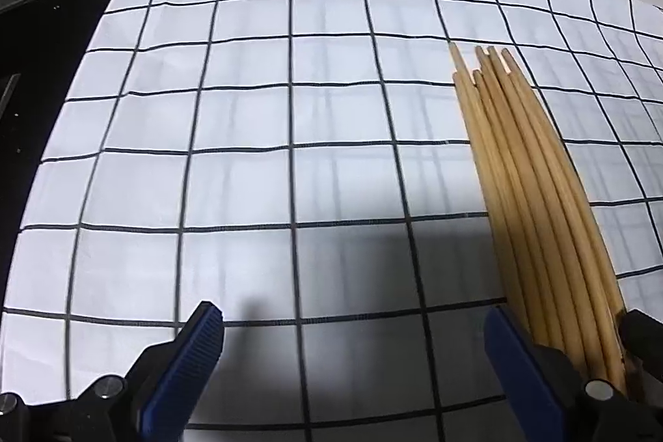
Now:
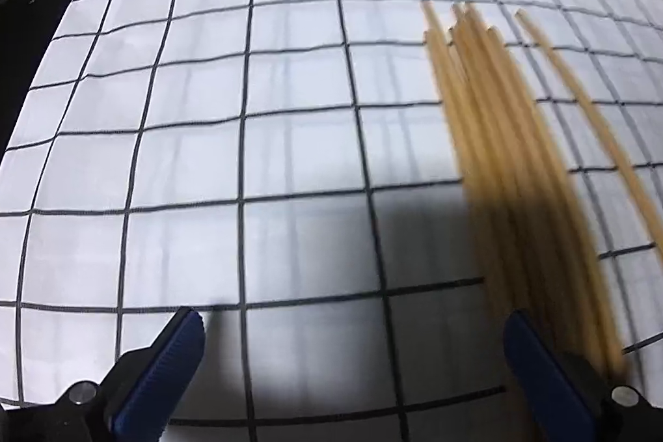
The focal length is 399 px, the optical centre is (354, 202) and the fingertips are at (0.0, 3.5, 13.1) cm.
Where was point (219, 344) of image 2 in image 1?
[276, 353]
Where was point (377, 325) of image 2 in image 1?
[417, 338]
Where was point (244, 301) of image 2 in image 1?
[300, 317]
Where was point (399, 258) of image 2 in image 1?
[434, 280]
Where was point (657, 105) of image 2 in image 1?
[654, 143]
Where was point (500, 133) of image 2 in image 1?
[520, 169]
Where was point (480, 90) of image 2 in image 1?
[502, 129]
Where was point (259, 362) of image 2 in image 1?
[315, 371]
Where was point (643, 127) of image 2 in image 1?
[641, 165]
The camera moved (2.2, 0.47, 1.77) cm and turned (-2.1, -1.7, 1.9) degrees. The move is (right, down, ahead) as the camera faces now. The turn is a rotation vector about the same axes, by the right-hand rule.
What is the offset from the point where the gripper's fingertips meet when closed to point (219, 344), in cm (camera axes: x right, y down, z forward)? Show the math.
Same point in image 1: (276, 353)
Lens distortion: too large to triangulate
Estimated depth ≈ 11.9 cm
Right of the camera ≈ -4.4 cm
Down from the camera ≈ 4.6 cm
From the fingertips = (right, down, depth) - fingertips = (-4.4, 4.6, 11.9) - (0.0, 3.5, 13.1) = (-4.4, 1.1, -1.2) cm
Would closing now pinch that exact spot? maybe
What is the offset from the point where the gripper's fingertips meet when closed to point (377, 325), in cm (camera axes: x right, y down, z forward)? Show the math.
Same point in image 1: (417, 338)
Lens distortion: small
Without the rotation = (417, 338) rotated by (2.1, 1.7, -1.9) degrees = (433, 320)
Parallax in x = 433 - 377 = 56 px
Pixels from centre = 433 - 354 = 79 px
Depth = (focal length × move right - pixels from centre × move ahead) / parallax = (399 × 2.2 - 79 × 1.77) / 56 = (877.8 - 139.83) / 56 = 737.97 / 56 = 13.2 cm
Right of the camera = (x - centre x) × depth / focal length = (377 - 354) × 13.2 / 399 = 0.8 cm
Down from the camera = (y - centre y) × depth / focal length = (325 - 202) × 13.2 / 399 = 4.1 cm
From the fingertips = (right, down, depth) - fingertips = (0.8, 4.1, 13.2) - (0.0, 3.5, 13.1) = (0.8, 0.6, 0.1) cm
Would closing now pinch that exact spot? yes
